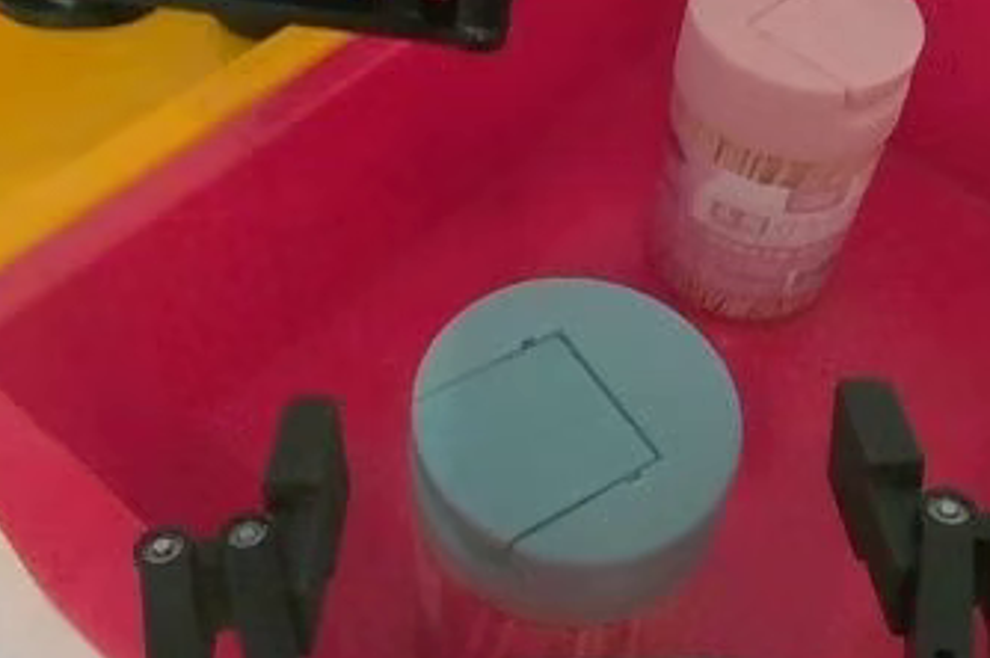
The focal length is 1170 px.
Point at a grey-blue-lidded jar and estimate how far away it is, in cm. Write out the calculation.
Location: (576, 446)
Edges: (416, 485), (739, 462)
Apparent span = sqrt((739 - 416)^2 + (485 - 462)^2) = 324 px
True span ≈ 4.7 cm
Depth = focal length * true span / apparent span = 1170 * 4.7 / 324 = 17.0 cm
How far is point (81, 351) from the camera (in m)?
0.212
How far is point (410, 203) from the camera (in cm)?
28.2
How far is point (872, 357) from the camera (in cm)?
28.4
